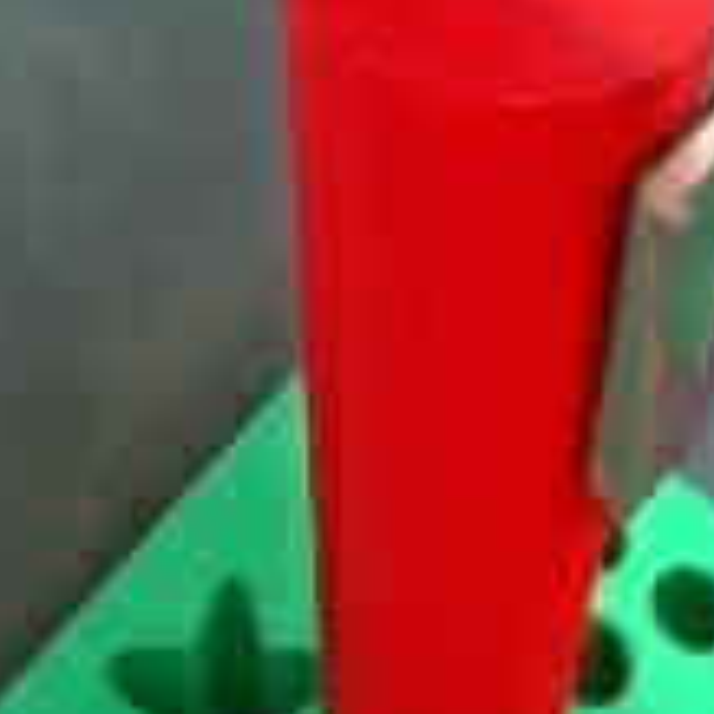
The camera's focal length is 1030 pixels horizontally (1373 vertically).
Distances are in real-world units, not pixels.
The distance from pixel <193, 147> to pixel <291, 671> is 6 inches.
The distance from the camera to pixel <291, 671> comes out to 10 inches.
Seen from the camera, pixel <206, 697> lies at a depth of 11 inches.
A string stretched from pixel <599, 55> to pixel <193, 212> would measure 9 inches.
